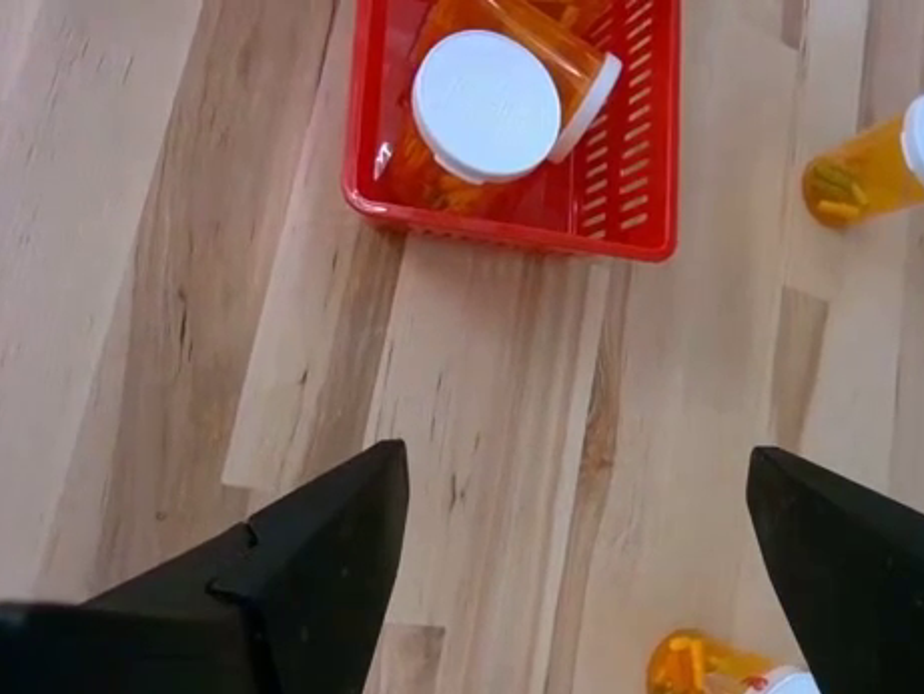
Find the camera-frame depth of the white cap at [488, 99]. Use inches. 7.6 in
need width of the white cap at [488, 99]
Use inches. 1.8 in
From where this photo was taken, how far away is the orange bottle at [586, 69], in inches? 9.2 in
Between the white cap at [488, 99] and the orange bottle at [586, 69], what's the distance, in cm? 5.8 cm
